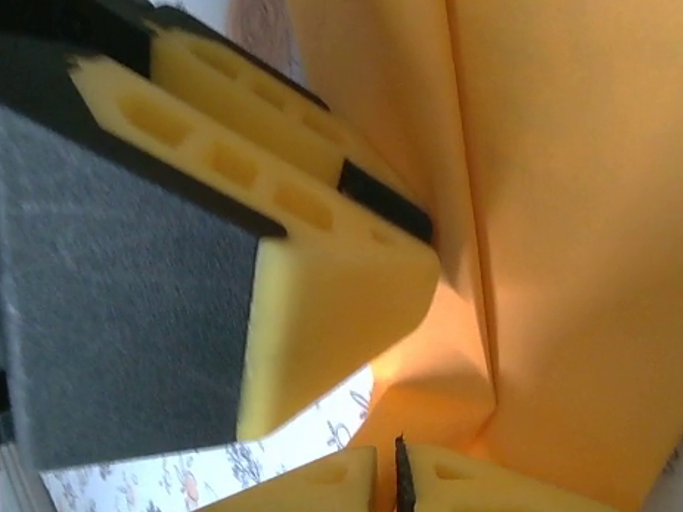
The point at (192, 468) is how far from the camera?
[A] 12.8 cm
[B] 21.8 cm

[B]

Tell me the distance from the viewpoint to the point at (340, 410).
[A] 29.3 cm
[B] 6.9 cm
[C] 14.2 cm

[C]

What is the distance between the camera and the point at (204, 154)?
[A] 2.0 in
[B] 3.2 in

[B]

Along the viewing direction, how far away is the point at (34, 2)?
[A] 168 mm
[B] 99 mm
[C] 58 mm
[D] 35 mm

[B]

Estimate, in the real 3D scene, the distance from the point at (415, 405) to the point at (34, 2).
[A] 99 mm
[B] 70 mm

[A]

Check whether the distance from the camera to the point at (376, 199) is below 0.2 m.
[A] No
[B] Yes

[B]

